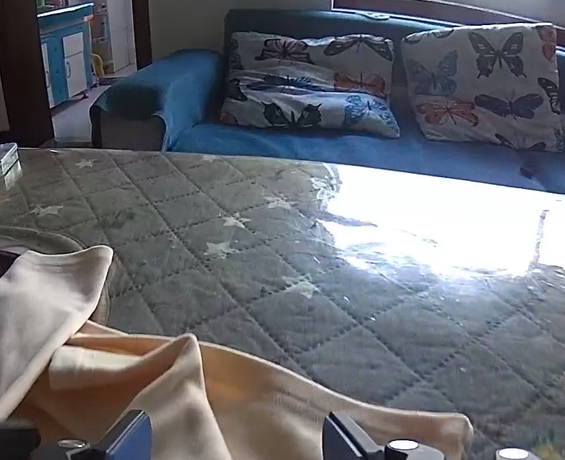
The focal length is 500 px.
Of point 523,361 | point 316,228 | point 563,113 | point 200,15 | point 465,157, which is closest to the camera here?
point 523,361

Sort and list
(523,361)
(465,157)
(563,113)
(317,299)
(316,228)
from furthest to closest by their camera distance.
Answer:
(563,113) > (465,157) > (316,228) > (317,299) > (523,361)

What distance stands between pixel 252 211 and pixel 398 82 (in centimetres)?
154.8

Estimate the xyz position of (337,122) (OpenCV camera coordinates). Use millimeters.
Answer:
(182, -350, 1619)

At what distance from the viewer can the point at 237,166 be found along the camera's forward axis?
1.703 feet

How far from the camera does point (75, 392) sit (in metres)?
0.22

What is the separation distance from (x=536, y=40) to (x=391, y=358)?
1793 millimetres

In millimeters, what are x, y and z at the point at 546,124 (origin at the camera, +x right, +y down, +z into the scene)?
(981, -417, 1673)

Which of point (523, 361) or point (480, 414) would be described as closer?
point (480, 414)

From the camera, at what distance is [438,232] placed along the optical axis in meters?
0.41

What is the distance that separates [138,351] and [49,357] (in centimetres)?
4.6

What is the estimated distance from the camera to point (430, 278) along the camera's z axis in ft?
1.16

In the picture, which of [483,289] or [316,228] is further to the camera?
[316,228]

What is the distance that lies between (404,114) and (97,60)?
9.403 feet

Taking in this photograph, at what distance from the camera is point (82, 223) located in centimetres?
41.3

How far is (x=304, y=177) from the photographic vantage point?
1.633ft

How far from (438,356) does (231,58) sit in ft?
5.65

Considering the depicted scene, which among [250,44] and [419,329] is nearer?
[419,329]

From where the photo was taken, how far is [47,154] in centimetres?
56.8

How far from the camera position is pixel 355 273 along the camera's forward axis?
35.6cm

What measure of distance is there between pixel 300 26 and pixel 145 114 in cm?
82.2

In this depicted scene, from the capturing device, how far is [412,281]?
0.35m

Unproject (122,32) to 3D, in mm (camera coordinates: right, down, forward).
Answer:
(-1351, -1776, 4048)
